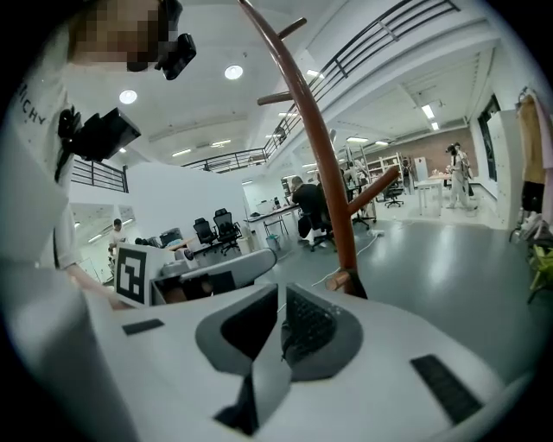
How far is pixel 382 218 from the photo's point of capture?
8.272 ft

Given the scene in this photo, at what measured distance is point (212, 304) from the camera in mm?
59

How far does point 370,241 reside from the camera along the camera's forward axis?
1731mm

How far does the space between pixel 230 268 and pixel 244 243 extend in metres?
2.60

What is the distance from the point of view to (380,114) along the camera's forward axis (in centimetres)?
231.0

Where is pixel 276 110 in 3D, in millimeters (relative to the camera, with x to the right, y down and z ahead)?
(-109, -3988, 3919)

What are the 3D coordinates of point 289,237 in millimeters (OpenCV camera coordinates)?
(225, 449, 3180)

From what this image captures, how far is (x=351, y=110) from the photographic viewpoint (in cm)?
207.6

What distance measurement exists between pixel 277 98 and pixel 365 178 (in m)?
3.35

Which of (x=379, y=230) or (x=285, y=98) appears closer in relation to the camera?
(x=285, y=98)

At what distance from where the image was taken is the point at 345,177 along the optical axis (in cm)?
266.2

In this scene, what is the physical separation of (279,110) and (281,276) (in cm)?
519.7

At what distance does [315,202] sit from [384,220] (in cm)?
188.1

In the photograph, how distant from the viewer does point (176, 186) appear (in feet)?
11.68

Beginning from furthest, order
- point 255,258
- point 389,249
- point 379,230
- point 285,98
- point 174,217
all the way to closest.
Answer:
point 174,217 → point 379,230 → point 389,249 → point 285,98 → point 255,258

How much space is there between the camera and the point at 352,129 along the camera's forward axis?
3.17m

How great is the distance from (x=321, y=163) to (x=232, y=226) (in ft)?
12.44

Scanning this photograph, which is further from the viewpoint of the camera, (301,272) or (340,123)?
(340,123)

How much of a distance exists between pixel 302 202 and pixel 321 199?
0.28 metres

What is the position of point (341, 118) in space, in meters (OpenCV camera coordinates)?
(1.488, -2.438, 2.506)

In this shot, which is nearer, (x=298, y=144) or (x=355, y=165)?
(x=355, y=165)

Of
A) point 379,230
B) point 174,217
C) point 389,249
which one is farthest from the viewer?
point 174,217

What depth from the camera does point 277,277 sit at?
1.68 meters
